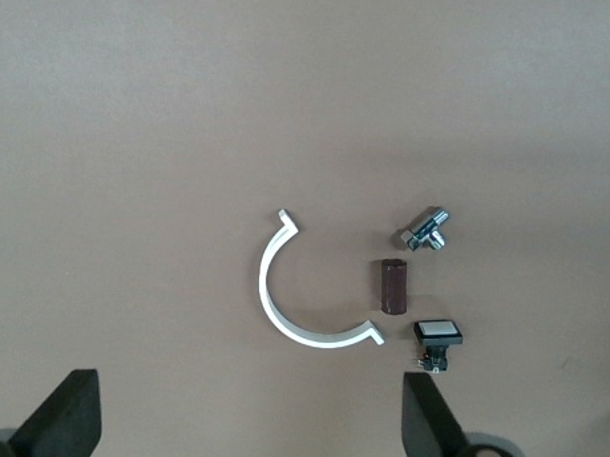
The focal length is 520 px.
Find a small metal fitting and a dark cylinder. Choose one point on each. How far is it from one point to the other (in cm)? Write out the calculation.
Small metal fitting: pixel (425, 234), depth ≈ 59.0 cm
Dark cylinder: pixel (392, 267), depth ≈ 59.3 cm
Gap in the image plane ≈ 5.4 cm
Depth gap = 59.3 − 59.0 = 0.3 cm
Total distance = √(gap in the image plane² + depth gap²) = √(5.4² + 0.3²) = 5.4 cm
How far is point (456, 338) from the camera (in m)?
0.60
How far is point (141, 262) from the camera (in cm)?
61.2
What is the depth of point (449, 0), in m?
0.56
